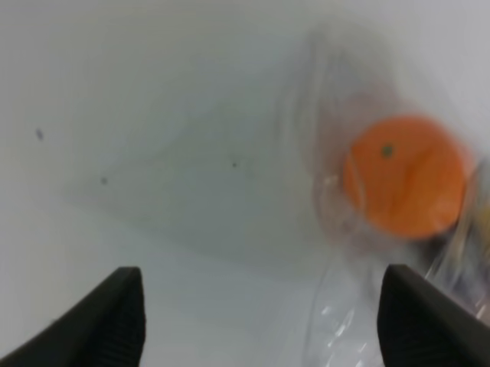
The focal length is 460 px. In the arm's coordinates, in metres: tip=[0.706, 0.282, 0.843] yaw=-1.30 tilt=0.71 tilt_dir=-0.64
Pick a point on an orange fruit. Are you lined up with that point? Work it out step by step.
Orange fruit: pixel (405, 176)
Spot straight below the gripper: (155, 265)
Gap right in the image ~ 0.115 m
Gap up in the image ~ 0.034 m
Image right, in the arm's axes = (cos(yaw), sin(yaw)) = (cos(-1.30), sin(-1.30)) = (0.267, -0.964)
Image up, in the arm's axes = (-sin(yaw), cos(yaw)) = (0.964, 0.267)
Move = gap right * image right + gap up * image up = 0.115 * (0.267, -0.964) + 0.034 * (0.964, 0.267) = (0.063, -0.102) m
New position = tip + move = (0.706, 0.282) + (0.063, -0.102) = (0.769, 0.180) m
Distance to move = sqrt(0.063**2 + (-0.102)**2) = 0.120 m
Lined up (within 0.02 m)? 0.120 >= 0.02, so no
